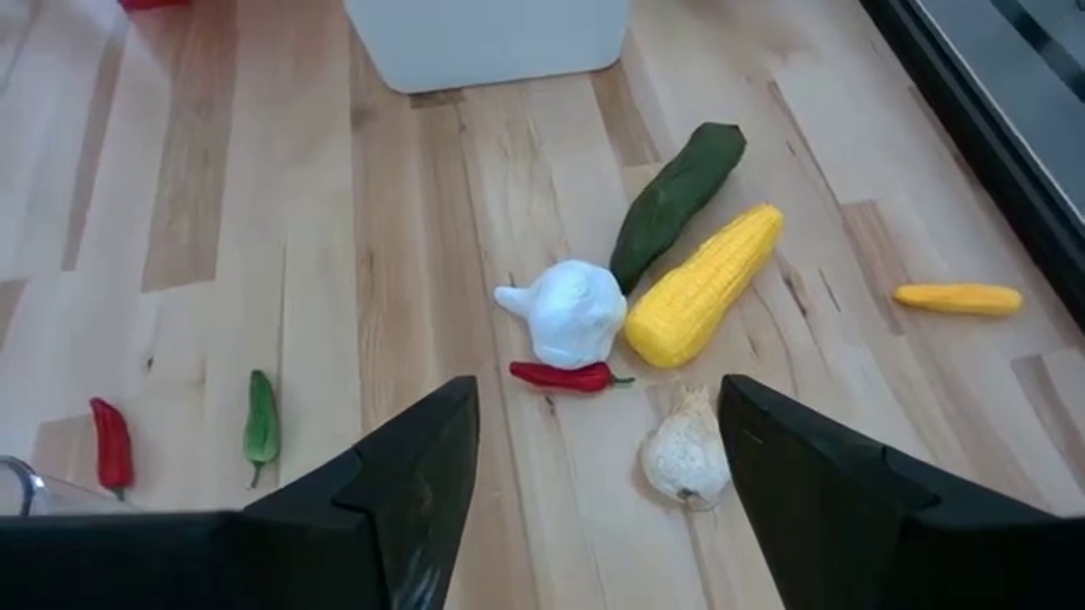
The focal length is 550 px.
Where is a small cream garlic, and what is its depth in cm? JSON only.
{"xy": [570, 305], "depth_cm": 26.6}
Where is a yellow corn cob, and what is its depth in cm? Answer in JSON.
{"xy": [675, 314], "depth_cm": 28.1}
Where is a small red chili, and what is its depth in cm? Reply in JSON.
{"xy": [589, 380], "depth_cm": 29.0}
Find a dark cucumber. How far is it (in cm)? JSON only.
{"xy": [680, 192], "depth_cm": 32.0}
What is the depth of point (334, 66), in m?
0.419
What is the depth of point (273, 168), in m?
0.375
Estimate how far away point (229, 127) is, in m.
0.393
